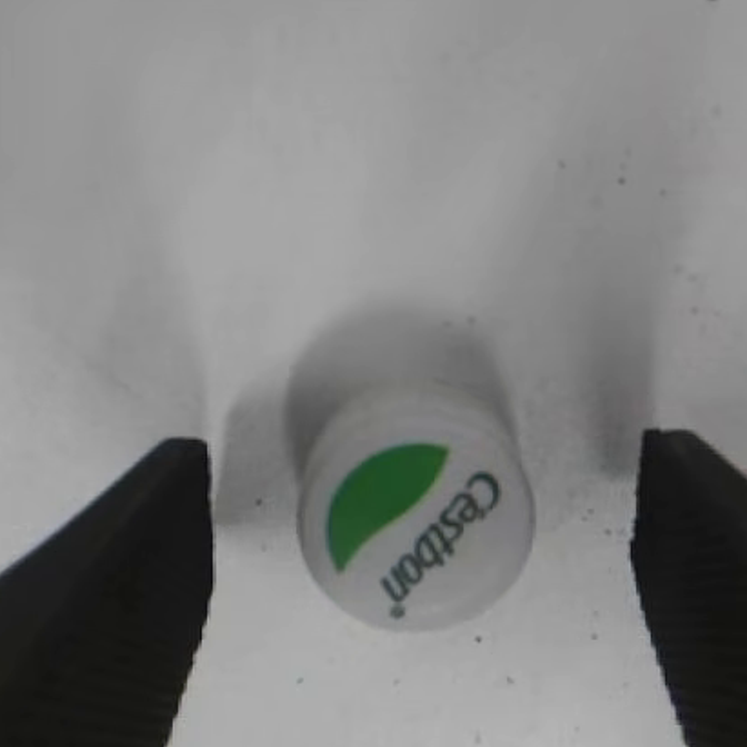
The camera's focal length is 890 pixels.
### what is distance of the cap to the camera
around 0.112 meters

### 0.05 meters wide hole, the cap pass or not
yes

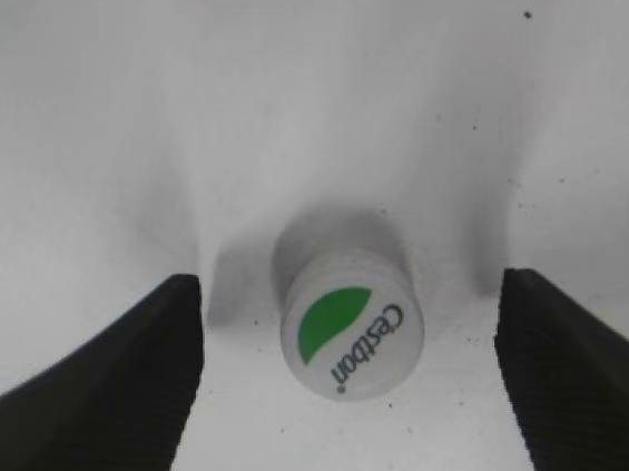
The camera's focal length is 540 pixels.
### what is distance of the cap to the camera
around 0.112 meters

